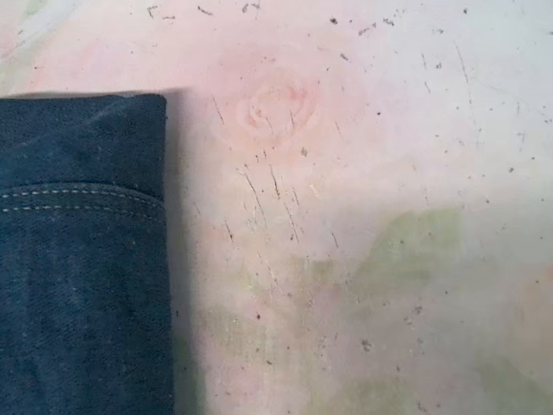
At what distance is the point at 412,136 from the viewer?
0.703 feet

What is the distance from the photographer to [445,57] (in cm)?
22.4

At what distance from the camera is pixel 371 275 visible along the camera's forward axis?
7.74 inches

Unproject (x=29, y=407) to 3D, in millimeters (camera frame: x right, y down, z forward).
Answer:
(-86, 65, 155)

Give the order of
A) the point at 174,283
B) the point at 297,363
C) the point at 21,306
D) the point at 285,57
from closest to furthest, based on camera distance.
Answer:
1. the point at 21,306
2. the point at 297,363
3. the point at 174,283
4. the point at 285,57

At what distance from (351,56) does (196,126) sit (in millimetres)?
83

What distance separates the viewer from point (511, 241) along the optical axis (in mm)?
190

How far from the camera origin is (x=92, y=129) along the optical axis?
0.648 feet

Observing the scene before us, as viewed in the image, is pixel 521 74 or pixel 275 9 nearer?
pixel 521 74

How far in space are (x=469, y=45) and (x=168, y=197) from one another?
0.157m

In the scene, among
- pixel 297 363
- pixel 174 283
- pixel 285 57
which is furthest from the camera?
pixel 285 57

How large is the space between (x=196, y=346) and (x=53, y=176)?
87 mm

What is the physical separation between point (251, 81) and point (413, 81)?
0.079 m

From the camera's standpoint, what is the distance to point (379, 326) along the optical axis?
0.189 meters

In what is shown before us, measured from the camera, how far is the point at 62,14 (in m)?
0.282

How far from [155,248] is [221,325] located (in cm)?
4.2

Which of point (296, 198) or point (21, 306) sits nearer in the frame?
point (21, 306)

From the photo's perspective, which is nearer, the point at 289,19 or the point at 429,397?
the point at 429,397

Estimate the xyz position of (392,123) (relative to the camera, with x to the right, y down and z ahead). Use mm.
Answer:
(54, -35, 218)

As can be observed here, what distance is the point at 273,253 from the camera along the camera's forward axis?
208mm

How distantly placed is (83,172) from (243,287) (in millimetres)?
79

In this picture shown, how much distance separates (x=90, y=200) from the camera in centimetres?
18.0

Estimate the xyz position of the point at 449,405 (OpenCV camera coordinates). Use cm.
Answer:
(6.9, 7.3, 17.4)
